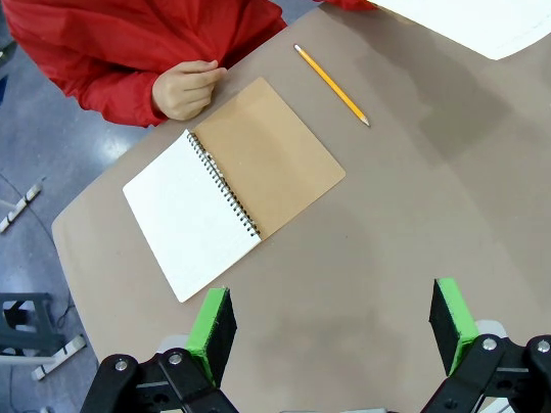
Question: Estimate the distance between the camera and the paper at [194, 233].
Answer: 48.4cm

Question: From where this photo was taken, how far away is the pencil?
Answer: 50.0cm

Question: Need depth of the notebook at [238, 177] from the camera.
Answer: 49.7cm

